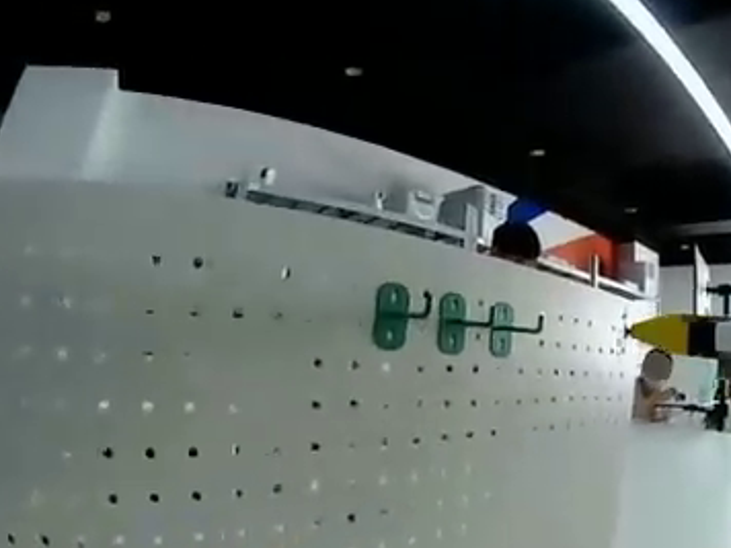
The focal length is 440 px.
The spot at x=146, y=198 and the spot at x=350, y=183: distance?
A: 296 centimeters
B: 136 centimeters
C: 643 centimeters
A: 296 centimeters
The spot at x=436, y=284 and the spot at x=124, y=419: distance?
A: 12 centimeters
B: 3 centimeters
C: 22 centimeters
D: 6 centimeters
C: 22 centimeters
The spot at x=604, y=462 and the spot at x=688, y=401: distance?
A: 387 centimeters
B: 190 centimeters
B: 190 centimeters
